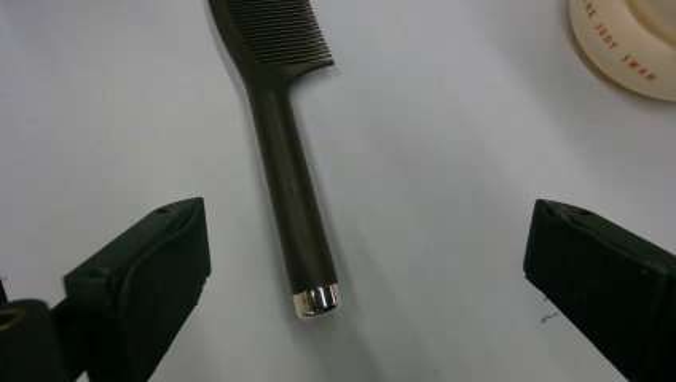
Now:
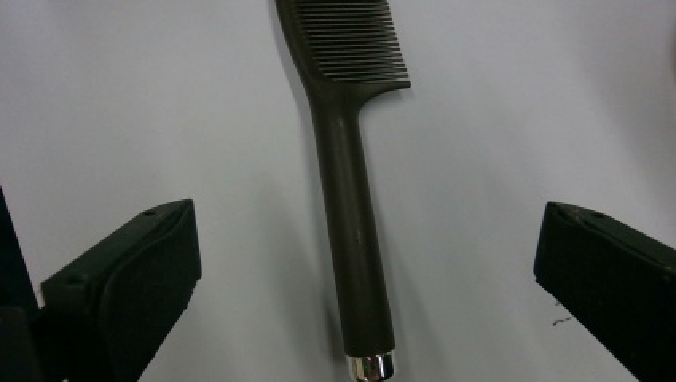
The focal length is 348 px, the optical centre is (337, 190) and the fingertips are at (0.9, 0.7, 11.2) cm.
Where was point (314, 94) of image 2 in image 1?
[249, 78]
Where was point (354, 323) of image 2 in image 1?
[298, 267]
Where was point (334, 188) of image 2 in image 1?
[269, 152]
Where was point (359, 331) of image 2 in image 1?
[302, 273]
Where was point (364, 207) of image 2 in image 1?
[297, 164]
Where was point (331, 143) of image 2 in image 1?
[264, 114]
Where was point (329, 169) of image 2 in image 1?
[264, 137]
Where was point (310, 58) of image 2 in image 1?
[241, 47]
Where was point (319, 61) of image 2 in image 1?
[250, 48]
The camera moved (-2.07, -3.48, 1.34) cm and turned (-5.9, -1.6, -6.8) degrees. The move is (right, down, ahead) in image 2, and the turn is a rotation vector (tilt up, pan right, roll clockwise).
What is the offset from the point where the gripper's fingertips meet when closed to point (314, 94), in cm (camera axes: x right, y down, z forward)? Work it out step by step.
In image 1: (249, 78)
Lens distortion: small
Without the rotation = (249, 78) rotated by (5.9, 1.6, 6.8) degrees = (272, 28)
Shift in y = 28 - 94 = -66 px
Pixels from centre = 28 - 190 = -162 px
Depth = (focal length * move down - pixels from centre * move ahead) / shift = (348 * (-3.48) - (-162) * 1.34) / (-66) = (-1211.04 - (-217.08)) / (-66) = -993.96 / (-66) = 15.1 cm
Right of the camera = (x - centre x) * depth / focal length = (314 - 337) * 15.1 / 348 = -1.0 cm
Down from the camera = (y - centre y) * depth / focal length = (94 - 190) * 15.1 / 348 = -4.2 cm
Offset = (right, down, depth) - fingertips = (-1.0, -4.2, 15.1) - (0.9, 0.7, 11.2) = (-1.9, -4.9, 3.9) cm
Between the fingers? no
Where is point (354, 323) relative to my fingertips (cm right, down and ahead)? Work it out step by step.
In image 1: (298, 267)
Lens distortion: small
Without the rotation = (298, 267) rotated by (5.9, 1.6, 6.8) degrees = (302, 226)
Shift in y = 226 - 323 = -97 px
Pixels from centre = 226 - 190 = 36 px
Depth = (focal length * move down - pixels from centre * move ahead) / shift = (348 * (-3.48) - 36 * 1.34) / (-97) = (-1211.04 - 48.24) / (-97) = -1259.28 / (-97) = 13.0 cm
Right of the camera = (x - centre x) * depth / focal length = (354 - 337) * 13.0 / 348 = 0.6 cm
Down from the camera = (y - centre y) * depth / focal length = (323 - 190) * 13.0 / 348 = 5.0 cm
Offset = (right, down, depth) - fingertips = (0.6, 5.0, 13.0) - (0.9, 0.7, 11.2) = (-0.3, 4.3, 1.8) cm
Between the fingers? no
